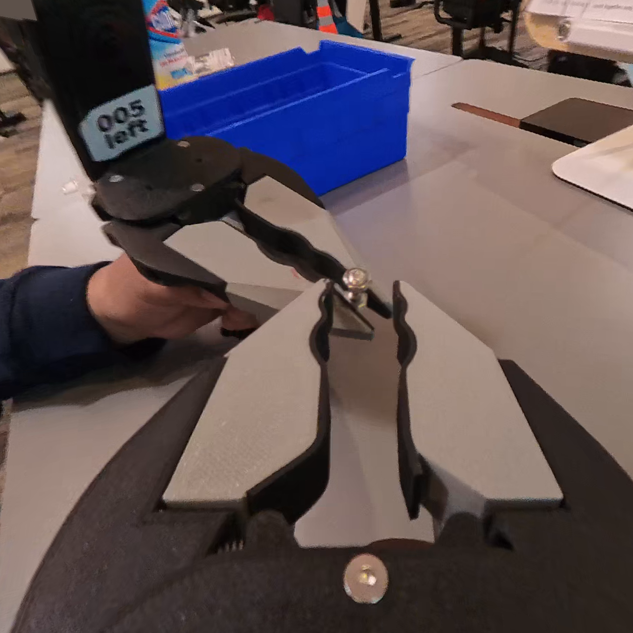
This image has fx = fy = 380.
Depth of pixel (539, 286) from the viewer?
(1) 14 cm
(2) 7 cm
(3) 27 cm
(3) 27 cm

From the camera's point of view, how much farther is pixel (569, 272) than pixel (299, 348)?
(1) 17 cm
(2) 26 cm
(1) 17 cm

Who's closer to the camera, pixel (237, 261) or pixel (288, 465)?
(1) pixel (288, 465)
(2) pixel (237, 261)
(1) pixel (288, 465)

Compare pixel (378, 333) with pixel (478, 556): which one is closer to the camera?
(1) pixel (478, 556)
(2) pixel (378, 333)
(1) pixel (478, 556)

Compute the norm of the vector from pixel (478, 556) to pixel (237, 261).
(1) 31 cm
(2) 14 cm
(2) 14 cm

